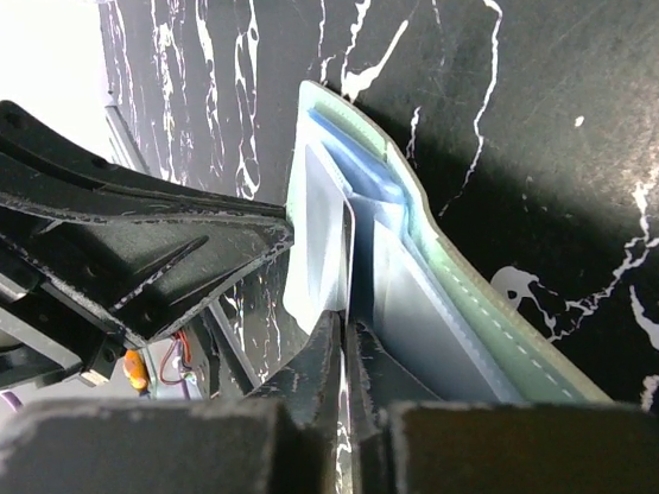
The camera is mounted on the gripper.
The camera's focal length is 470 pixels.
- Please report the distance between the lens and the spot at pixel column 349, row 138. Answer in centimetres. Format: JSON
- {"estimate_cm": 14.5}
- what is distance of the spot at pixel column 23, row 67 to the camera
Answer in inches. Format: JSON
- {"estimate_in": 20.8}
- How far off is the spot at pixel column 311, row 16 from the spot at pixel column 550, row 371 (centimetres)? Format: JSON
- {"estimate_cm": 13.2}
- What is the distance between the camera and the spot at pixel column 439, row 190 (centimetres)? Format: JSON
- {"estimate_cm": 12.3}
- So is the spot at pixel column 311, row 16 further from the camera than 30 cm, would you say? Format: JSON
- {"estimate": false}
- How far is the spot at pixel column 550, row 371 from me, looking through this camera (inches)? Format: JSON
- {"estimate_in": 3.7}
